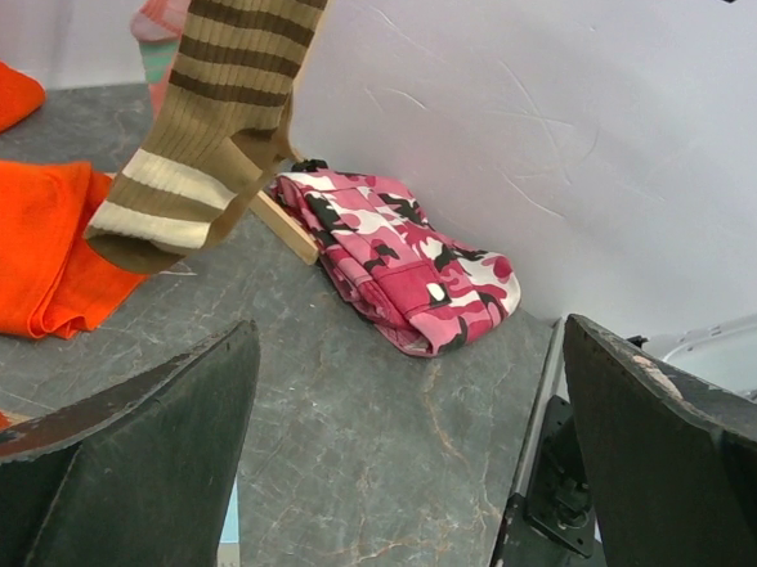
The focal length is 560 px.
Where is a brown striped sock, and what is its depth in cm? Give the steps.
Position in the image: (197, 171)
Endpoints: (169, 81), (286, 133)
Apparent size = sqrt((286 - 169)**2 + (133 - 81)**2) = 128 px
Physical size ~ 8.2 cm
Depth = focal length * physical size / apparent size = 560 * 8.2 / 128 = 35.9 cm
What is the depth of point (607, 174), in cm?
76.1
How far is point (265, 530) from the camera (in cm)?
38.1
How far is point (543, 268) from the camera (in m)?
0.836
